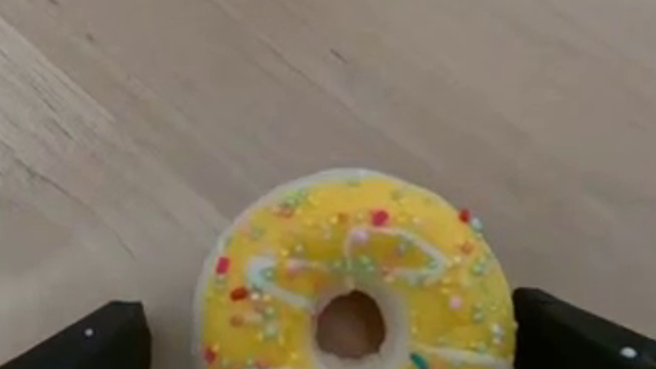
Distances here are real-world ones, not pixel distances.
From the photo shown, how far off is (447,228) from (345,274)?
1.4 cm

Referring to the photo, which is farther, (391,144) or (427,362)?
(391,144)

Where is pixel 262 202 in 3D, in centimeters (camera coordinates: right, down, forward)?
(-0.9, 0.2, 8.6)

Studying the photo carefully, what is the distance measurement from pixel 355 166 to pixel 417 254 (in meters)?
0.023

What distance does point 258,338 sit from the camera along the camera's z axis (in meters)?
0.080

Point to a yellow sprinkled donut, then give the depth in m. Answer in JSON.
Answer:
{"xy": [351, 334], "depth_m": 0.094}

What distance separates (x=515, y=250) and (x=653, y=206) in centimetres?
2.3

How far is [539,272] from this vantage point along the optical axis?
0.102 m

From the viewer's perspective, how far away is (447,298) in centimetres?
8.3

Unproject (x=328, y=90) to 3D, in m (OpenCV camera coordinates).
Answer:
(0.000, -0.015, 0.103)

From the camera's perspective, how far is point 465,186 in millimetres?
103

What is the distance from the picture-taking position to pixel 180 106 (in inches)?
3.95

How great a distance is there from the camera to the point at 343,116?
0.336 ft

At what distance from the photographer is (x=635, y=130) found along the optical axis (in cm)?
10.7

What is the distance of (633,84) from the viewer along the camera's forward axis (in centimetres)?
10.8

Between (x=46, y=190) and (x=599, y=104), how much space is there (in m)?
0.088

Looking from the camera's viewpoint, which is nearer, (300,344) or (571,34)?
(300,344)
